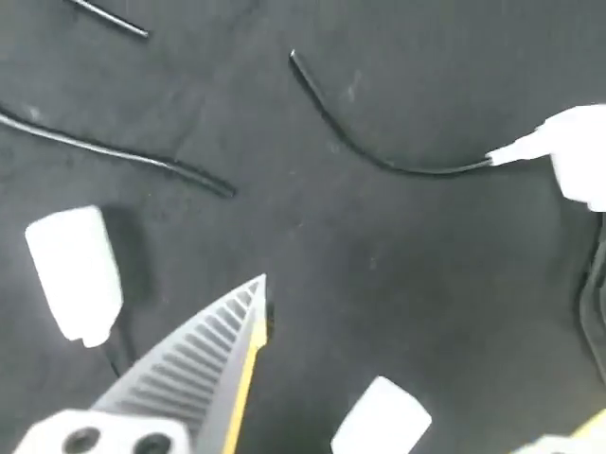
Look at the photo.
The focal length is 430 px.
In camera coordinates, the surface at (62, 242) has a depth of 16.5 cm.
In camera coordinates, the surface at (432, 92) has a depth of 21.7 cm.
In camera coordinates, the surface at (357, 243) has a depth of 22.0 cm.
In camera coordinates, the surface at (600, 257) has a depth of 25.5 cm.
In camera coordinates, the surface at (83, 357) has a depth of 20.0 cm.
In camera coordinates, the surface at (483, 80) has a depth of 22.2 cm.
